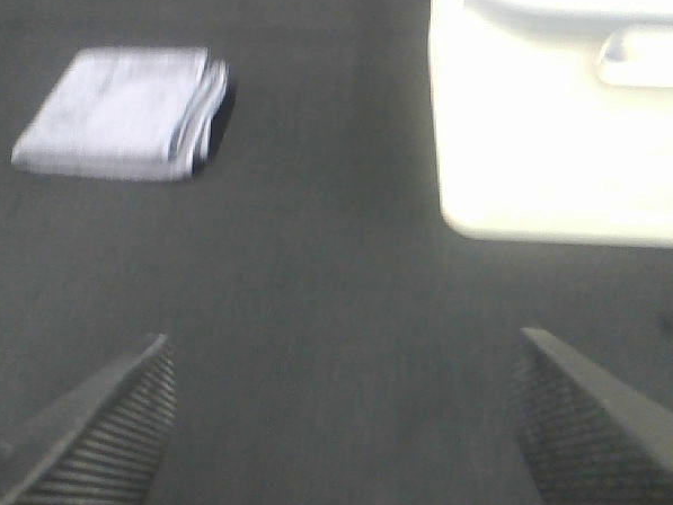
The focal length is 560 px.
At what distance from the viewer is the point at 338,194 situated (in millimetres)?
510

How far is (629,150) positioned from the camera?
365mm

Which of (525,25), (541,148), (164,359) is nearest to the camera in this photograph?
(164,359)

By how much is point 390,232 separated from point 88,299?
24.7 centimetres

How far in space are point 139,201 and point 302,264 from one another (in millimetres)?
166

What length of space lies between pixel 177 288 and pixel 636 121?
13.52 inches

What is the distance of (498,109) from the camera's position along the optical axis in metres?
0.354

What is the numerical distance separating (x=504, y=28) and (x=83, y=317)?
35.4 centimetres

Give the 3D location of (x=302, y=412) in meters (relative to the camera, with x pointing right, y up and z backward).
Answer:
(-0.023, -0.106, -0.384)

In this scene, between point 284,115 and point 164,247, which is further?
point 284,115

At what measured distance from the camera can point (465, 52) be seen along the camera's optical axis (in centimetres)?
33.2

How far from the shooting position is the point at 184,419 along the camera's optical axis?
382 mm

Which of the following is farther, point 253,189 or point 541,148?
point 253,189

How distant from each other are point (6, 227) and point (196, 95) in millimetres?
213

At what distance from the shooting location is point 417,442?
1.213ft

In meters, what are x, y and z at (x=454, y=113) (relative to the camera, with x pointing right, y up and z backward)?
(0.080, 0.095, -0.379)

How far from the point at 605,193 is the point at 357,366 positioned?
0.216 metres

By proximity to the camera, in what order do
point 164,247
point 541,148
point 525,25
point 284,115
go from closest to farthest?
point 525,25 < point 541,148 < point 164,247 < point 284,115

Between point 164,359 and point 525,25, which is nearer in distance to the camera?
point 164,359

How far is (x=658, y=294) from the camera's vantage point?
43.3 centimetres

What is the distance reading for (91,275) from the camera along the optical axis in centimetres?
45.7

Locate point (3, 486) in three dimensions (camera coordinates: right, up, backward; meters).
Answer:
(-0.039, -0.027, -0.068)

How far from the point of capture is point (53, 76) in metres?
0.625
